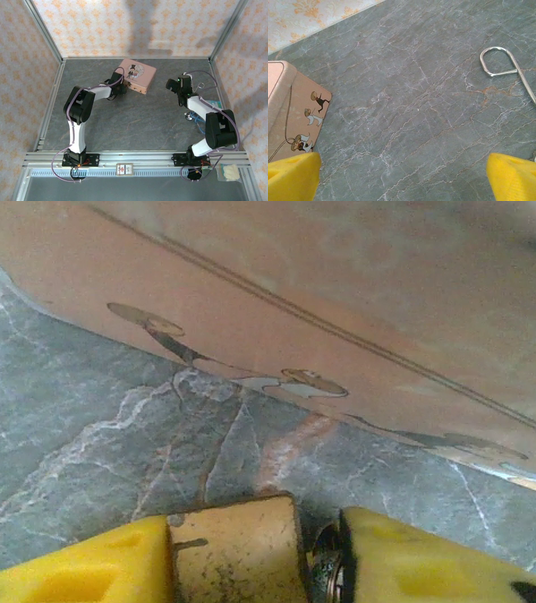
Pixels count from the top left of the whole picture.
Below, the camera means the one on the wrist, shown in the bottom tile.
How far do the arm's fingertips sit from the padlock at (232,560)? 0.5 inches.
